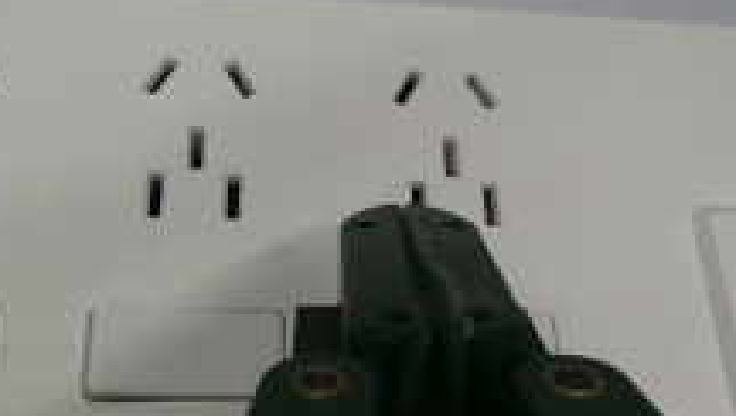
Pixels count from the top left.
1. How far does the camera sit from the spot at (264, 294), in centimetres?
11.2
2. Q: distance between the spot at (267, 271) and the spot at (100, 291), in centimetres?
2.5
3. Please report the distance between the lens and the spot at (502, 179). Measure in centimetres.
12.7
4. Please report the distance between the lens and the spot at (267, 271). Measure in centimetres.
11.4
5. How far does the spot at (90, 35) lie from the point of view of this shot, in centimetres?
12.9
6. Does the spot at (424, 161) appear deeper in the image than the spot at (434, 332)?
Yes.
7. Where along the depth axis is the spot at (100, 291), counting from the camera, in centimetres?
10.9
